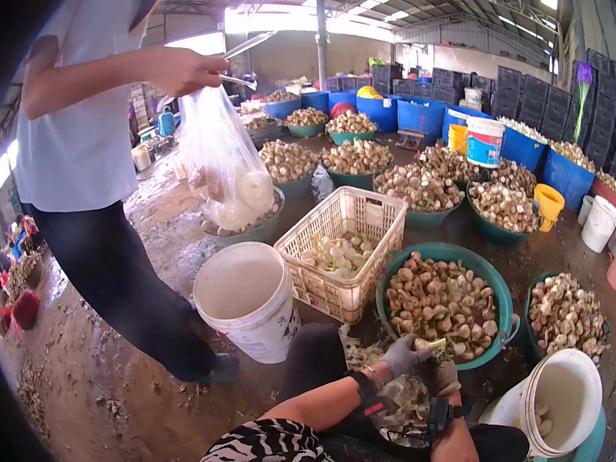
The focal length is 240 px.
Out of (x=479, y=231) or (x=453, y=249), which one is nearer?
(x=453, y=249)

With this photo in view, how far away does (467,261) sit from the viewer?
2.674 feet

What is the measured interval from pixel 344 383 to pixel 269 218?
39.16 inches

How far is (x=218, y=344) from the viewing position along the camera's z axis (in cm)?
85.0

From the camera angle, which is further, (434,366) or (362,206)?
(362,206)

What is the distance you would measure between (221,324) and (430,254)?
812 mm

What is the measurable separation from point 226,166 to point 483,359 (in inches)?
34.81

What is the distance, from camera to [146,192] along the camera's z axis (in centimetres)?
231.4

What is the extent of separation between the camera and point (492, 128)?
3.692ft

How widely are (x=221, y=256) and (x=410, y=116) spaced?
90.41 inches

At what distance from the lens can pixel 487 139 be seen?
118.4 cm

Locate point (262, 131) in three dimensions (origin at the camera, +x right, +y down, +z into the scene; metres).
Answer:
(-0.401, -0.840, 1.873)

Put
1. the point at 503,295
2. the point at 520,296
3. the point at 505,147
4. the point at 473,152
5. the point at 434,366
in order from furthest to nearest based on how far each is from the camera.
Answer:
1. the point at 505,147
2. the point at 473,152
3. the point at 520,296
4. the point at 503,295
5. the point at 434,366

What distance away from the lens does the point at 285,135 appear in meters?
2.82

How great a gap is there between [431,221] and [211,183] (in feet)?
3.53

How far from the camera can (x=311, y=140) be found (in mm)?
2646

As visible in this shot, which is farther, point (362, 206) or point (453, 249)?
point (362, 206)

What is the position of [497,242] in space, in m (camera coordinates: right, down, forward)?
(1.054, 0.060, 1.018)

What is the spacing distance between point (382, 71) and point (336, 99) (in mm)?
784

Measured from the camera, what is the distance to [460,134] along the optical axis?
161.6 cm

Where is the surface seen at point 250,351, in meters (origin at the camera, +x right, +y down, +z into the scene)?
(-0.205, 0.402, 0.714)

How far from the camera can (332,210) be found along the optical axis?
112.7cm

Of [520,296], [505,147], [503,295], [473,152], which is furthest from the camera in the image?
[505,147]
